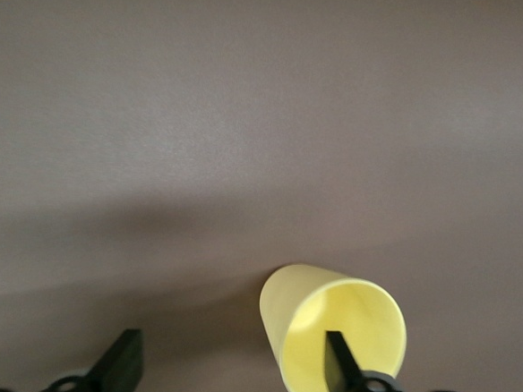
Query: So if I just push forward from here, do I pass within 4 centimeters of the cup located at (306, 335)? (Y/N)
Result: N.
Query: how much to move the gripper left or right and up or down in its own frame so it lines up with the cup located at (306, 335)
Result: Right: 4.9 centimeters, then down: 4.5 centimeters.
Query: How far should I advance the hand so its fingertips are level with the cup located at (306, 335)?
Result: Around 10.1 centimeters.
